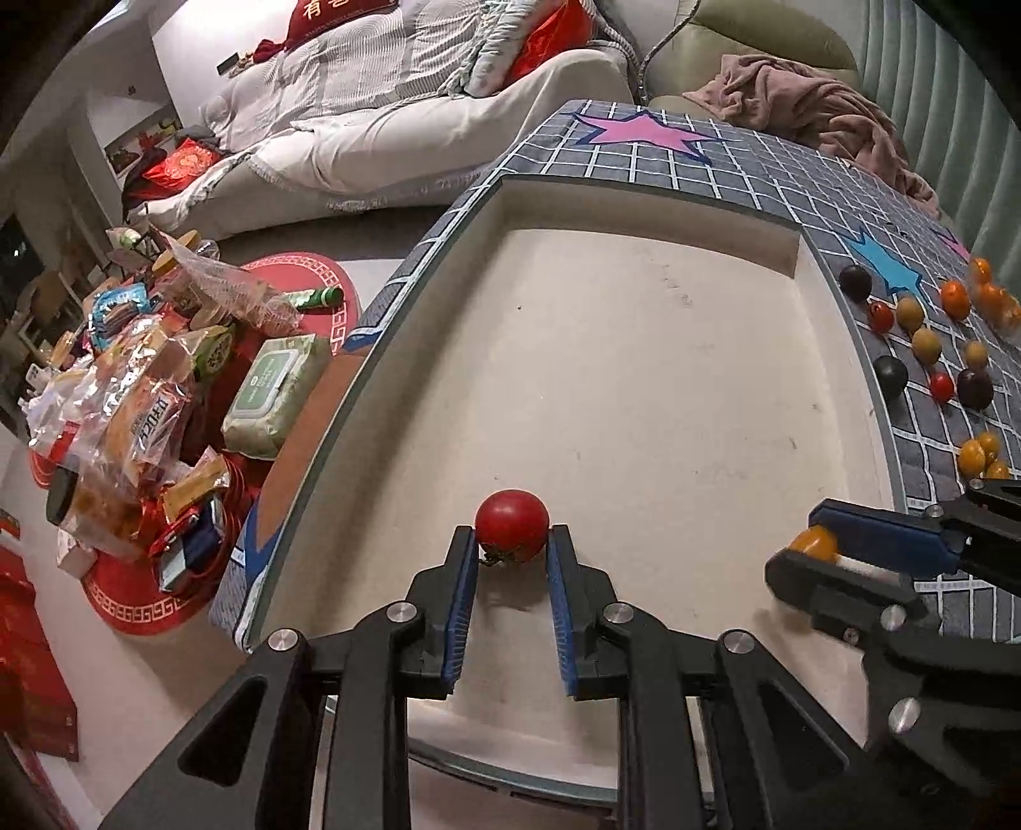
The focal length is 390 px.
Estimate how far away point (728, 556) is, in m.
0.123
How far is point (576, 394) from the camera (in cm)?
16.4
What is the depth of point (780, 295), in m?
0.191
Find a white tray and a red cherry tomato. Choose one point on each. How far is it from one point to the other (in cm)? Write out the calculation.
White tray: pixel (639, 358), depth ≈ 17.2 cm
Red cherry tomato: pixel (512, 525), depth ≈ 11.4 cm
Offset in the image plane ≈ 8.5 cm
Depth offset = 17.2 - 11.4 = 5.8 cm
Straight-line distance = sqrt(offset in the image plane^2 + depth offset^2) = sqrt(8.5^2 + 5.8^2) = 10.3 cm
